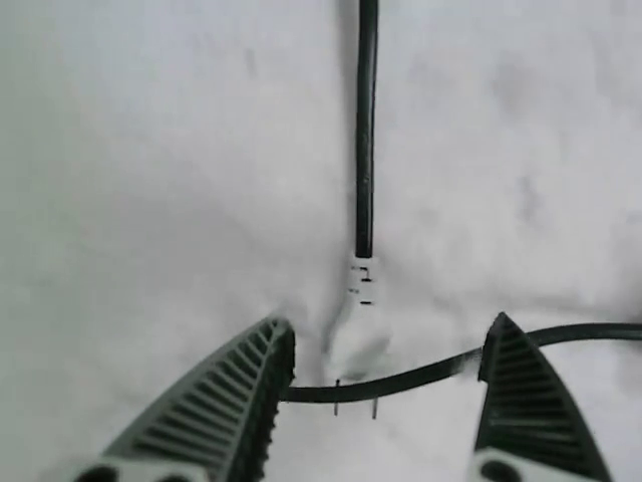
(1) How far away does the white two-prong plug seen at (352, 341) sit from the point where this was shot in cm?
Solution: 15.4 centimetres
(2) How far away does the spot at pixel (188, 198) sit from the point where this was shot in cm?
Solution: 13.7 centimetres
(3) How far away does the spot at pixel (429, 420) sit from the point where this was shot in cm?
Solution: 16.2 centimetres
